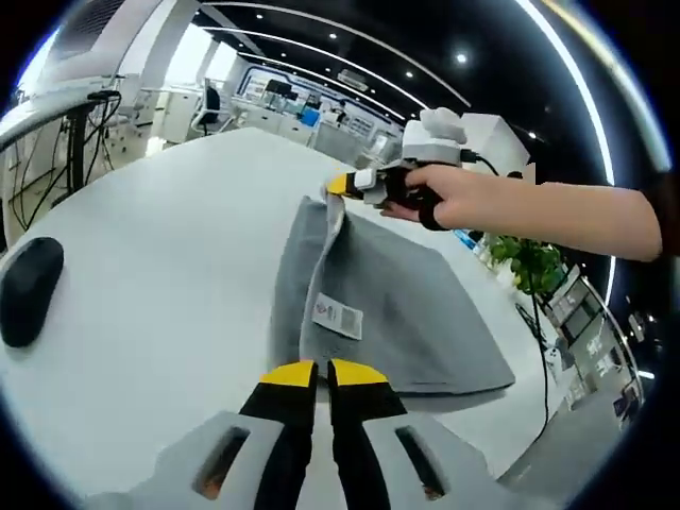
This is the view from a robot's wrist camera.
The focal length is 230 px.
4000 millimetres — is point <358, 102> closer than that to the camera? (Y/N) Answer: N
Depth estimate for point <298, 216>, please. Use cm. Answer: 33.0 centimetres
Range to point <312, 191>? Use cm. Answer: 45.6 centimetres
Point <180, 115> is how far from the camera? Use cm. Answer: 200.6 centimetres
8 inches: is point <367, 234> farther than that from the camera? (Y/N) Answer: Y
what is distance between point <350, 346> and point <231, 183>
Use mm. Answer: 300 millimetres
